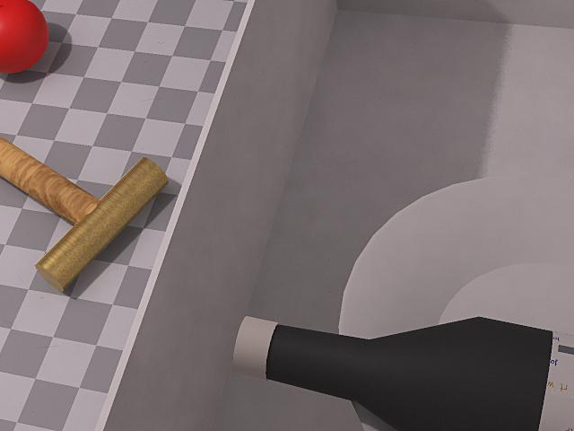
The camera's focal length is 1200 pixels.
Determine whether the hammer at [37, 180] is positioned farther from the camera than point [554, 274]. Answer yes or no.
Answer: Yes.
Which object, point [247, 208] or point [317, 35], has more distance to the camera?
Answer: Point [317, 35].
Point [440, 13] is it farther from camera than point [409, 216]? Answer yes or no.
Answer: Yes.
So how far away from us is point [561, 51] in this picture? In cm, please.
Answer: ~89.6 cm.
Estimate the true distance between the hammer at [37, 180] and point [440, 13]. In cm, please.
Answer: ~33.2 cm.
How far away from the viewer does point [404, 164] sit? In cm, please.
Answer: ~85.6 cm.
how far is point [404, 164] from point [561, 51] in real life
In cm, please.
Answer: ~15.3 cm.
